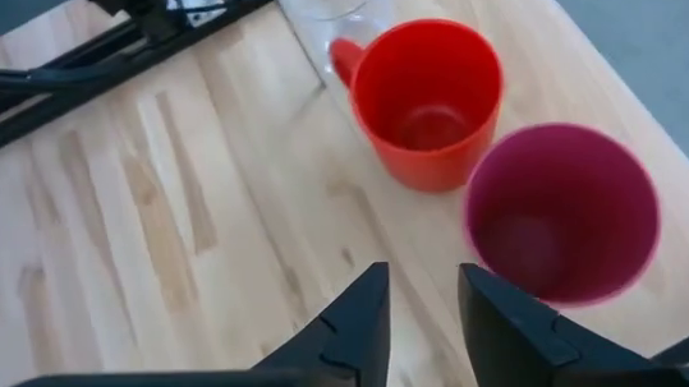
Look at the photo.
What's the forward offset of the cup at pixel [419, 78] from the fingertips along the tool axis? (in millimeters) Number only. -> 196
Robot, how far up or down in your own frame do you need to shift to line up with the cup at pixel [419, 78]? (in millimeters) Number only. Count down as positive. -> -41
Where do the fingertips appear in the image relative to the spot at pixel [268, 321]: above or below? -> above
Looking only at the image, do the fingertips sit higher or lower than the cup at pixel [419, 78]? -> lower
